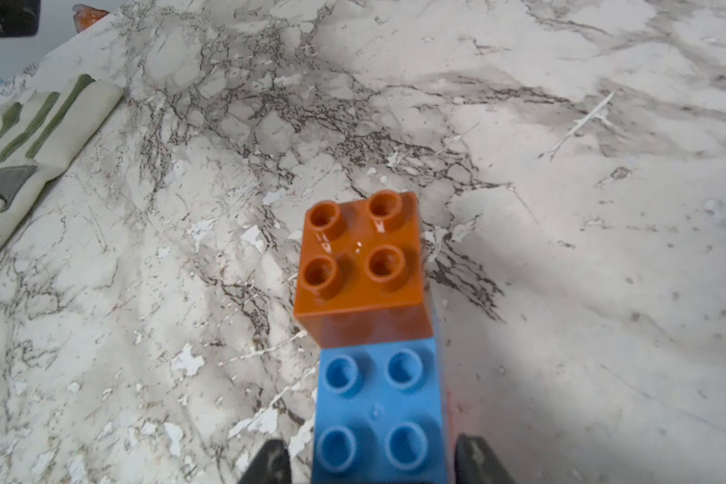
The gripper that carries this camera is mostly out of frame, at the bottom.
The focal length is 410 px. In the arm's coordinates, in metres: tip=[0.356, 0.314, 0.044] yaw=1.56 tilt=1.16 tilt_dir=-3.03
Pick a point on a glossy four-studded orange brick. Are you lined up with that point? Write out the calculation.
Glossy four-studded orange brick: at (361, 261)
Spot straight below the gripper: (366, 465)
Gap right in the picture ≈ 0.007 m
Gap up in the picture ≈ 0.032 m
Picture right, in the arm's axes = (cos(yaw), sin(yaw)) = (cos(1.56), sin(1.56)) = (0.011, 1.000)
Picture up, in the arm's axes = (-sin(yaw), cos(yaw)) = (-1.000, 0.011)
Move = gap right × picture right + gap up × picture up = 0.007 × (0.011, 1.000) + 0.032 × (-1.000, 0.011) = (-0.032, 0.007) m
Goal = tip + move = (0.356, 0.314) + (-0.032, 0.007) = (0.324, 0.321) m
Length of the move = √((-0.032)² + 0.007²) = 0.033 m
Lined up (within 0.02 m)? 0.033 ≥ 0.02, so no
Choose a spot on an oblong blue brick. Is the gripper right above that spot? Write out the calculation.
Oblong blue brick: at (377, 407)
Spot straight below the gripper: (366, 465)
Gap right in the picture ≈ 0.007 m
Gap up in the picture ≈ 0.007 m
Picture right, in the arm's axes = (cos(yaw), sin(yaw)) = (cos(1.56), sin(1.56)) = (0.011, 1.000)
Picture up, in the arm's axes = (-sin(yaw), cos(yaw)) = (-1.000, 0.011)
Move = gap right × picture right + gap up × picture up = 0.007 × (0.011, 1.000) + 0.007 × (-1.000, 0.011) = (-0.007, 0.007) m
Goal = tip + move = (0.356, 0.314) + (-0.007, 0.007) = (0.349, 0.321) m
Length of the move = √((-0.007)² + 0.007²) = 0.010 m
Lined up (within 0.02 m)? 0.010 < 0.02, so yes
